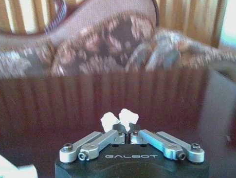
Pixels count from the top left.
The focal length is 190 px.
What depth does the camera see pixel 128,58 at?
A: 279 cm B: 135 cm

B

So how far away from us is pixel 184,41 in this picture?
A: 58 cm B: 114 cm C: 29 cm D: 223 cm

B

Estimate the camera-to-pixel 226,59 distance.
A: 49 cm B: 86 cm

B

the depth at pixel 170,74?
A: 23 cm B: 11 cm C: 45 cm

C

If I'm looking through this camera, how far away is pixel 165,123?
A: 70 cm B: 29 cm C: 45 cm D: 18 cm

B

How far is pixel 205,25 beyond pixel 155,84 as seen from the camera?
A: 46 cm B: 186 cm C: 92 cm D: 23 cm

B

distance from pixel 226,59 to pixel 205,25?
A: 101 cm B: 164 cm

B

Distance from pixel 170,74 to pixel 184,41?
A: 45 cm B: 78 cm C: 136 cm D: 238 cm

B

